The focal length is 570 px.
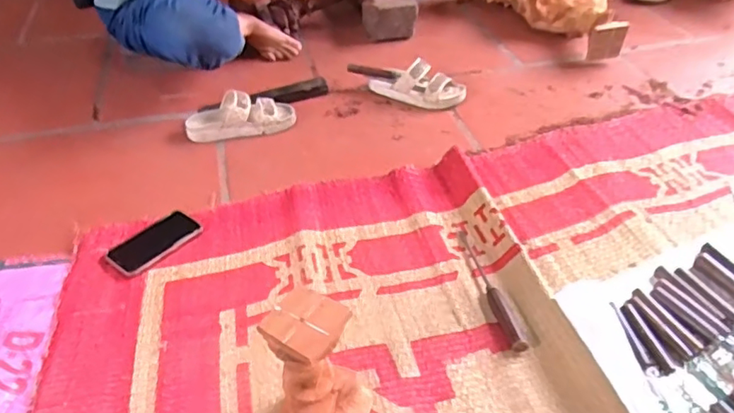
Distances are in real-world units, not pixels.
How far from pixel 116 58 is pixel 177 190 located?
1.800ft

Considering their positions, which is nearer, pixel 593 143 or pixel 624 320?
pixel 624 320

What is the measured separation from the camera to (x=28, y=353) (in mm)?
777

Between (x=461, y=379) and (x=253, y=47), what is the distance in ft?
3.260

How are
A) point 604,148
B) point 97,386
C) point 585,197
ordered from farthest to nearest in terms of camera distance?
point 604,148 → point 585,197 → point 97,386

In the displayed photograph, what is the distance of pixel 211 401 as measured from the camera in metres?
0.727

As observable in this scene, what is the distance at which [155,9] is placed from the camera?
1.162 metres

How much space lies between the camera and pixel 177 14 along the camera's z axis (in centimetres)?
108.2

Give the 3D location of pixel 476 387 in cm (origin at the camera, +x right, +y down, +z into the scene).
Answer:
(14.4, 23.6, 73.9)

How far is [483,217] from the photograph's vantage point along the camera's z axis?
0.944m

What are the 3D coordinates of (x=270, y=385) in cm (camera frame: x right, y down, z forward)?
(-12.8, 23.7, 74.7)

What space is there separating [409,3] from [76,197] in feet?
3.082

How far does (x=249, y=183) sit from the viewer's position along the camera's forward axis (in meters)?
1.060

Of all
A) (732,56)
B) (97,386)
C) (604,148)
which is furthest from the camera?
(732,56)

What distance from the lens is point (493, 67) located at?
1.347m

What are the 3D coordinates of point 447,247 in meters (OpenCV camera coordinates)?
(0.132, 0.067, 0.921)

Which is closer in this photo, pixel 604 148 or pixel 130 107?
pixel 604 148

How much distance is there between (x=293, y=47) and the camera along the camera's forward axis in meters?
1.414

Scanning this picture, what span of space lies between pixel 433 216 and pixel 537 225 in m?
0.176

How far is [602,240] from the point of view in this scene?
3.025 feet

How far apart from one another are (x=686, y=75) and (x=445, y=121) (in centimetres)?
57.9

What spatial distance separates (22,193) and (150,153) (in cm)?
23.6

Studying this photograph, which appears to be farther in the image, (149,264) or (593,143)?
(593,143)
